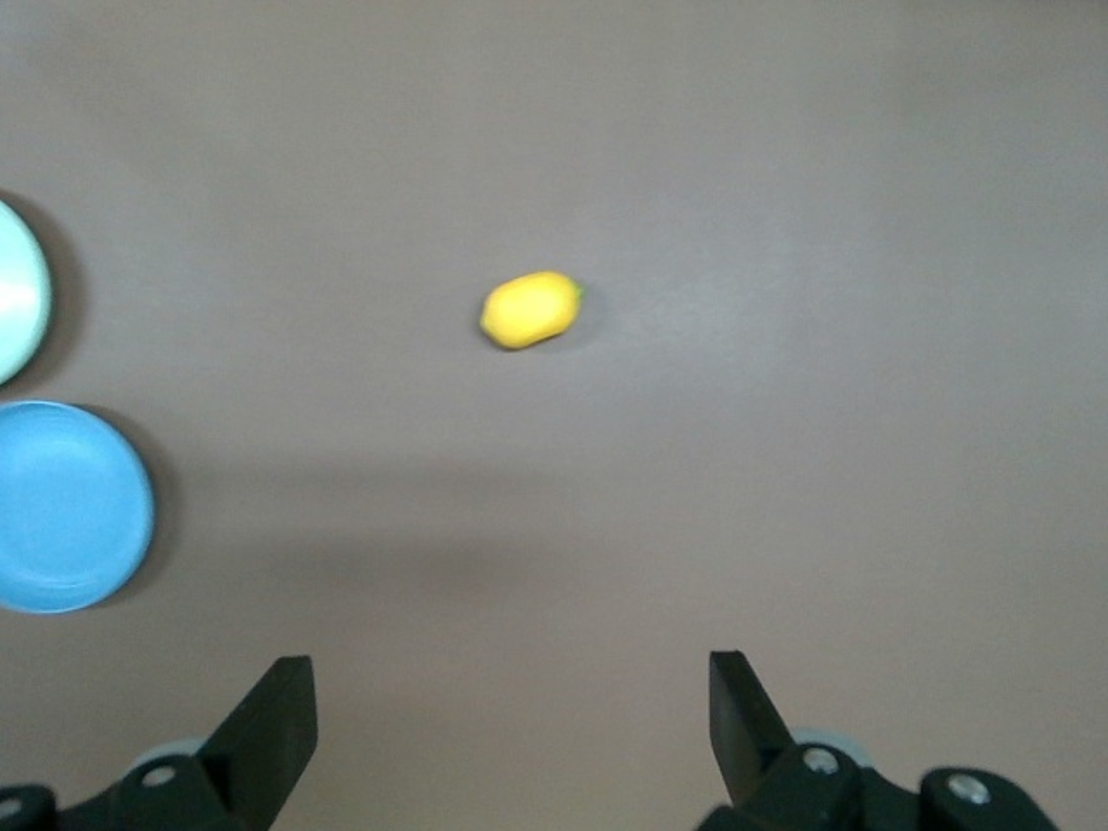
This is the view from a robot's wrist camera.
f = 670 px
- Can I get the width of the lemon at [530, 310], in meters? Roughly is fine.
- 0.06 meters.
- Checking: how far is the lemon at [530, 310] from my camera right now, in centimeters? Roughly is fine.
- 57 centimeters.
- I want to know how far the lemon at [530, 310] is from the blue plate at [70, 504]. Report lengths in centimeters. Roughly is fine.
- 48 centimeters.
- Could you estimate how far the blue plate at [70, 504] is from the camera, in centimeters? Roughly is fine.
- 63 centimeters.
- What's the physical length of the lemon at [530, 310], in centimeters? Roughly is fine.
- 10 centimeters.
